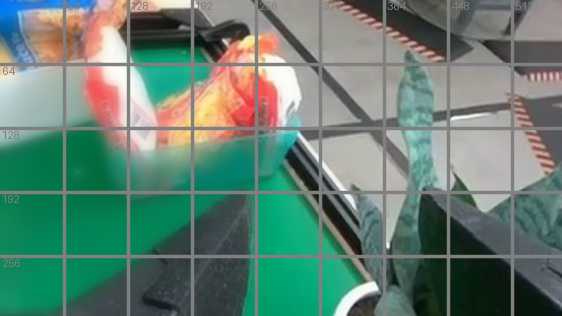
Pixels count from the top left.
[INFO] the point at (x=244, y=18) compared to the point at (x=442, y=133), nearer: The point at (x=442, y=133).
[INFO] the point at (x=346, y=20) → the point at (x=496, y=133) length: 1.18 m.
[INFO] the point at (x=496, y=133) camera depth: 2.34 m.
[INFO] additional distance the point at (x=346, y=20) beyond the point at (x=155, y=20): 2.29 m.
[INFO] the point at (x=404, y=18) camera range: 3.21 m.
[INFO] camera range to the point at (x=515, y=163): 2.19 m.
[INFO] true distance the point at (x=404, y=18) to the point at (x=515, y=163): 1.44 m.
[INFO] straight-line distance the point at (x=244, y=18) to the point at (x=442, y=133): 1.26 m.
